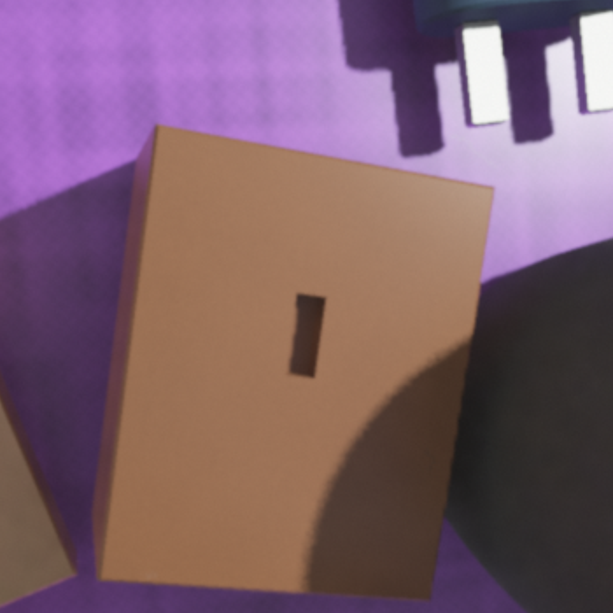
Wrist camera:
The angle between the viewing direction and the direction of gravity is 14 degrees.
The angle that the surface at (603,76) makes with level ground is 0 degrees.
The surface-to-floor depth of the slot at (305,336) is 4 mm.
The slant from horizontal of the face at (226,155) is 0 degrees.
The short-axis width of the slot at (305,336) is 4 mm.
